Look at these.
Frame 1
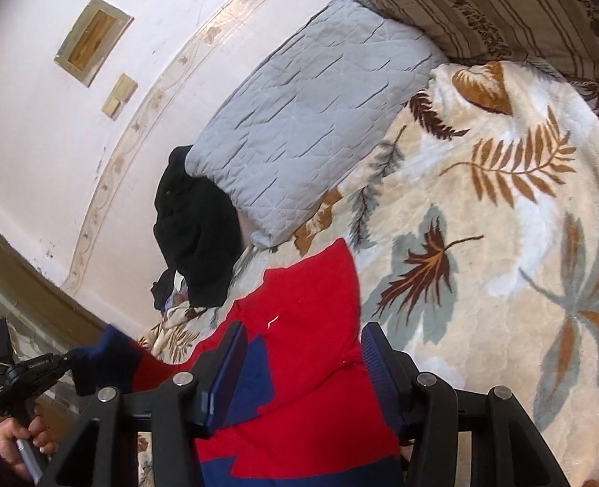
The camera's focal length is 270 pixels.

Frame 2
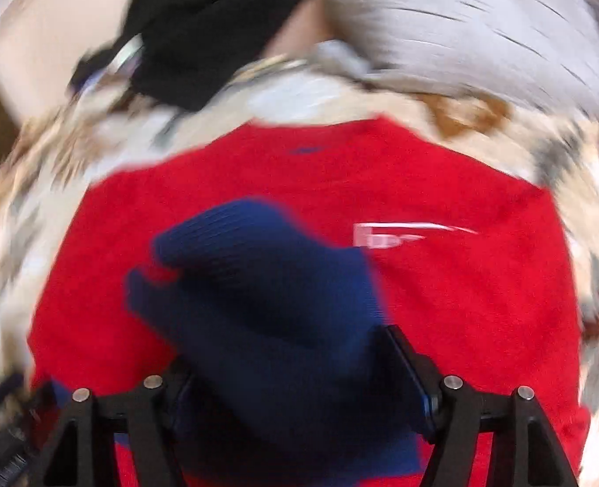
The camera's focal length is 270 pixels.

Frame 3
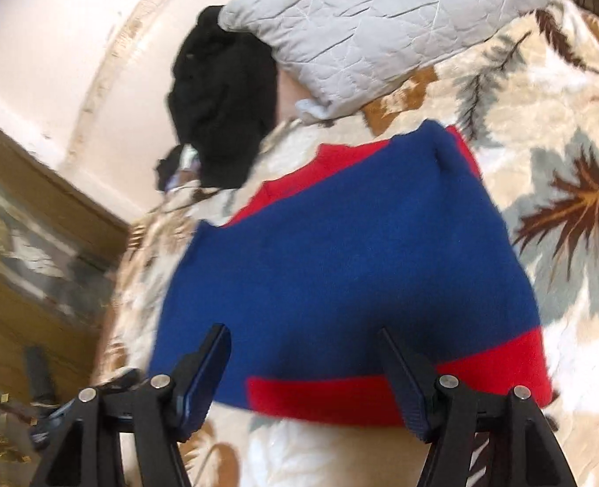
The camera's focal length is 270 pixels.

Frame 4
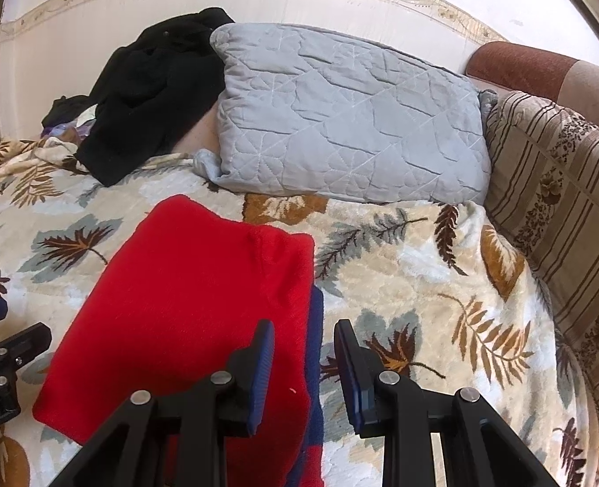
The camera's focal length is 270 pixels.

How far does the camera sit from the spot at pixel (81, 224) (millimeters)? 284 mm
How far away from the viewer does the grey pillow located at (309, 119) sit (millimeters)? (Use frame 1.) 465 mm
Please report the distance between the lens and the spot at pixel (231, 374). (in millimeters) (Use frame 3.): 216 mm
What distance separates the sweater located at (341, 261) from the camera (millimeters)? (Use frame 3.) 200 mm
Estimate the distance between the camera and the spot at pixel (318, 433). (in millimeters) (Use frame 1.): 200 mm
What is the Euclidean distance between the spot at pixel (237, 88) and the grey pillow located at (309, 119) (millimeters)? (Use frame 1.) 215 mm
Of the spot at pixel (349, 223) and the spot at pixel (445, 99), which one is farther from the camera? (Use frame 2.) the spot at pixel (445, 99)
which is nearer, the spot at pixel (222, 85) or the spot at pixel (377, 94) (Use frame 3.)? the spot at pixel (377, 94)
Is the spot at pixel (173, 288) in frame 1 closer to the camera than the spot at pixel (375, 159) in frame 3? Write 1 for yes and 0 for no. 0
